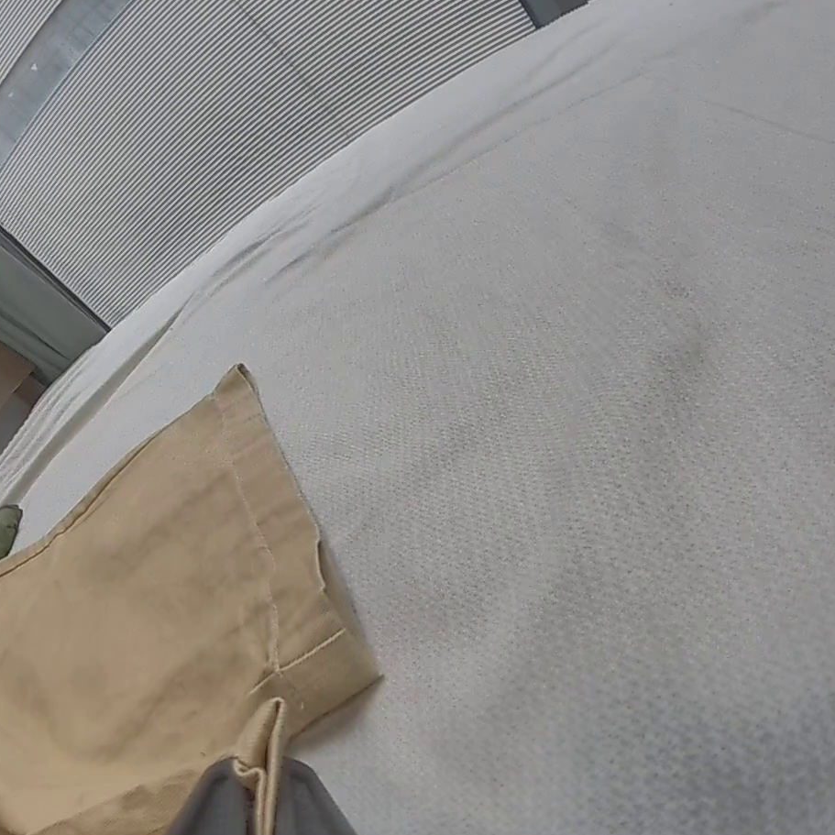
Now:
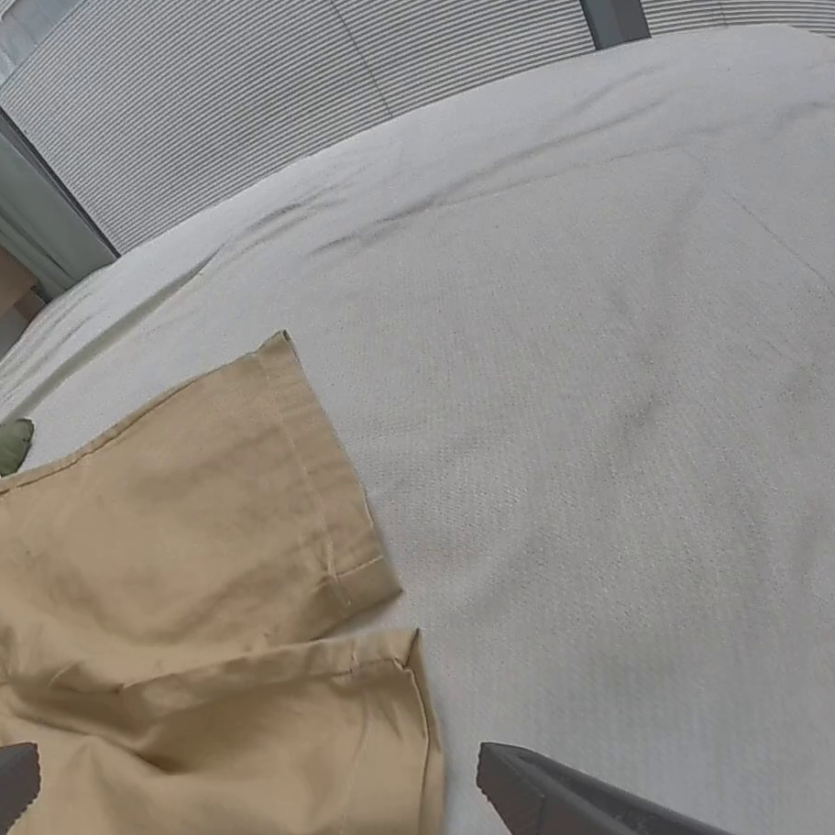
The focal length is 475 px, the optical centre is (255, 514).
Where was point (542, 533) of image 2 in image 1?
[581, 563]
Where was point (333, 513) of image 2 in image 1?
[280, 575]
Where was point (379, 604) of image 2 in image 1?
[350, 702]
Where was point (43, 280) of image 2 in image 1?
[40, 365]
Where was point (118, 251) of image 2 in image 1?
[109, 327]
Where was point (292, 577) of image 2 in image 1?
[233, 671]
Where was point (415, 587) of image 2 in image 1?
[400, 671]
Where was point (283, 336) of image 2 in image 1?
[239, 370]
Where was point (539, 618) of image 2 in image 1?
[594, 709]
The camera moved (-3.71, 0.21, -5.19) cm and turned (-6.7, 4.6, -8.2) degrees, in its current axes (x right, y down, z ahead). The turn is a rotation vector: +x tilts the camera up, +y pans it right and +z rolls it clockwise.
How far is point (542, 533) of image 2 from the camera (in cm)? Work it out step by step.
In image 1: (581, 563)
Lens distortion: too large to triangulate
Depth by eye ≈ 14.5 cm
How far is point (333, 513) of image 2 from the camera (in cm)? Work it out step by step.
In image 1: (280, 575)
Lens distortion: small
Without the rotation = (280, 575) rotated by (6.7, -4.6, 8.2) degrees = (237, 519)
Shift in x = 237 − 333 = -96 px
Pixels from centre = 237 − 255 = -18 px
Depth = (focal length × move right − pixels from centre × move ahead) / shift = (475 × (-3.71) − (-18) × (-5.19)) / (-96) = (-1762.25 − 93.42) / (-96) = -1855.67 / (-96) = 19.3 cm
